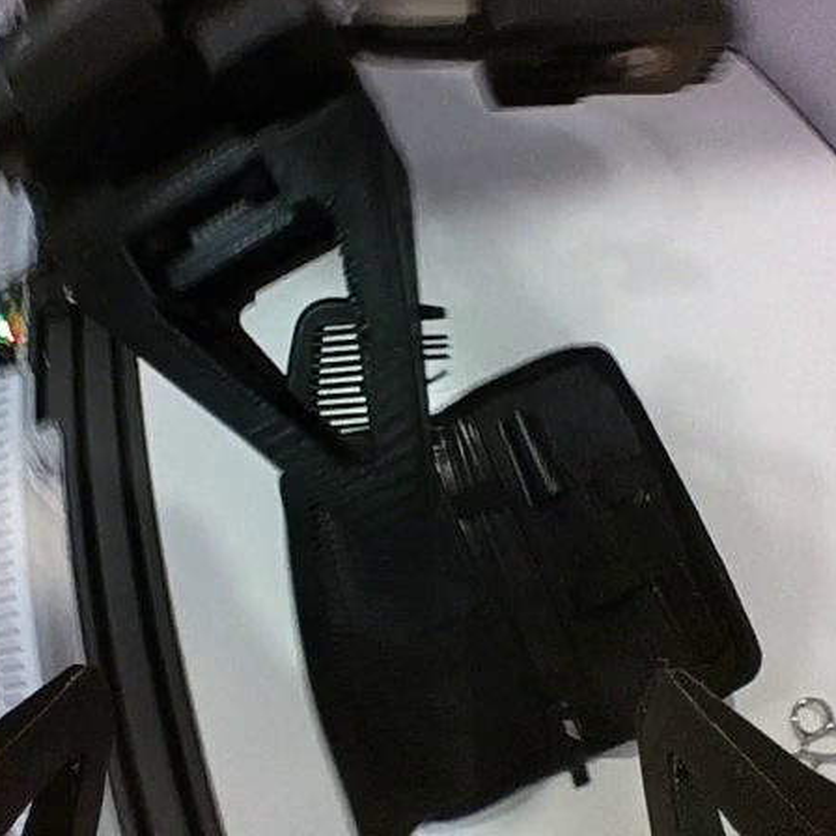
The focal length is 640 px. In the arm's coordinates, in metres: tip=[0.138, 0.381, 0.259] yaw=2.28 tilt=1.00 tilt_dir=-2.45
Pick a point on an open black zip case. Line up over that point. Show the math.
Open black zip case: at (543, 557)
Where the gripper would land: (369, 733)
Gap right in the image ≈ 0.094 m
Gap up in the image ≈ 0.092 m
Image right, in the arm's axes = (cos(yaw), sin(yaw)) = (cos(2.28), sin(2.28)) = (-0.651, 0.759)
Image up, in the arm's axes = (-sin(yaw), cos(yaw)) = (-0.759, -0.651)
Move = gap right × image right + gap up × image up = 0.094 × (-0.651, 0.759) + 0.092 × (-0.759, -0.651) = (-0.131, 0.011) m
Goal = tip + move = (0.138, 0.381) + (-0.131, 0.011) = (0.007, 0.392) m
Distance to move = √((-0.131)² + 0.011²) = 0.131 m
Lined up before the move (within 0.02 m)? 0.131 ≥ 0.02, so no
